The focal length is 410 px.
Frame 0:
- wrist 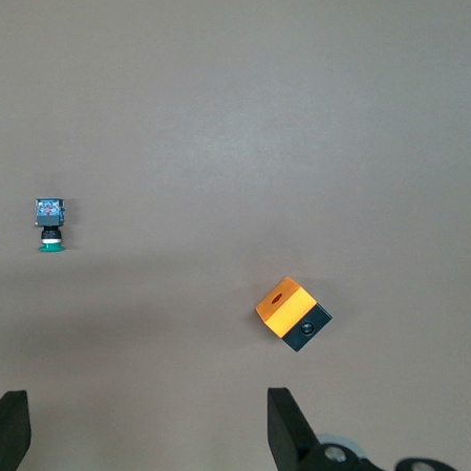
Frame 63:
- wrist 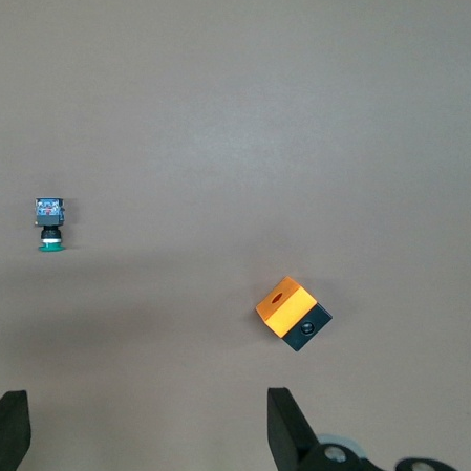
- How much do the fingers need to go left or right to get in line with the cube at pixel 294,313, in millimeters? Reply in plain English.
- Seen from the wrist camera, the cube at pixel 294,313 is offset from the fingertips by 178 mm to the right.
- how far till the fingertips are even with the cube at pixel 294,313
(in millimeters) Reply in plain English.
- Only counting the approach direction, the cube at pixel 294,313 is forward of the fingertip plane by 387 mm.
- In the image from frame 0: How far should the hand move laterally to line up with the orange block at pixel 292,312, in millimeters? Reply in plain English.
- For the fingers to line up with the orange block at pixel 292,312, the hand should shift 175 mm to the right.
